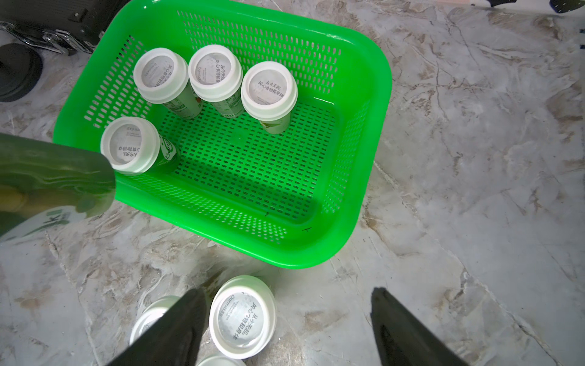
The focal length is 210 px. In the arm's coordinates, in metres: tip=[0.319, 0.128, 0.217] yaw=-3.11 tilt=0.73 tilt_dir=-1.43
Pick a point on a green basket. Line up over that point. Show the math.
Green basket: pixel (269, 193)
Spot straight below the gripper: (299, 269)
Offset right in the image ≈ -0.049 m
Offset up in the image ≈ 0.088 m
Image right, in the arm's axes = (cos(yaw), sin(yaw)) = (cos(-3.11), sin(-3.11)) = (-1.000, -0.032)
Image up, in the arm's axes = (-sin(yaw), cos(yaw)) = (0.032, -1.000)
Move = offset right × image right + offset up × image up = -0.049 × (-1.000, -0.032) + 0.088 × (0.032, -1.000) = (0.052, -0.086) m
New position = tip + move = (0.319, 0.128) + (0.052, -0.086) = (0.371, 0.042) m
Length of the move = √(0.052² + (-0.086)²) = 0.100 m
Lined up already (within 0.02 m)? 0.100 ≥ 0.02, so no
